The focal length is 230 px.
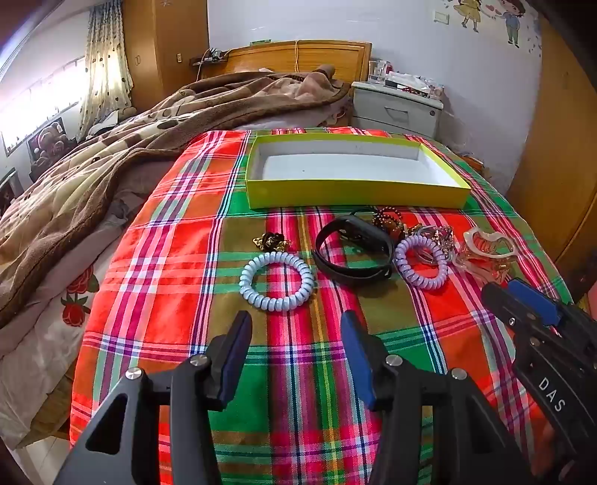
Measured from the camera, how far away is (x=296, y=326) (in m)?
0.150

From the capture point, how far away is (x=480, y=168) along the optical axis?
0.882 m

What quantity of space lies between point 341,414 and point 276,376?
0.150 feet

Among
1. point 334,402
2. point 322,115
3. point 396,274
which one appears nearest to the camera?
point 334,402

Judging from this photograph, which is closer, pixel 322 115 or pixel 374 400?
pixel 374 400

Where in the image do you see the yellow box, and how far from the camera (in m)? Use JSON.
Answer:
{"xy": [358, 191], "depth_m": 0.230}

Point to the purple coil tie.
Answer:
[421,263]

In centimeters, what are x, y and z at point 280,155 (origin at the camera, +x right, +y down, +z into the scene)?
(-2.3, -15.7, 33.2)

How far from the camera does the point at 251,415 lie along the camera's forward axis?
10.7 cm

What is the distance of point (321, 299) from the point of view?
16.5cm

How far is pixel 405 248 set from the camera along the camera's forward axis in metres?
0.174

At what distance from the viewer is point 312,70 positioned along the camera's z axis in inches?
43.02

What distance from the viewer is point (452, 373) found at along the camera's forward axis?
0.064 meters

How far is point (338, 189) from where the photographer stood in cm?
22.6

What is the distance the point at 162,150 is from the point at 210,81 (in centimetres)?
109.8

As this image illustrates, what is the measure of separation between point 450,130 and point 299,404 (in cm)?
135.0

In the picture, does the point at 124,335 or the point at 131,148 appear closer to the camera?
the point at 124,335

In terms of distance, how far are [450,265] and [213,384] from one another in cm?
21.5

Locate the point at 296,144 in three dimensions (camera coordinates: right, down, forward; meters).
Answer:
(0.002, -0.173, 0.326)
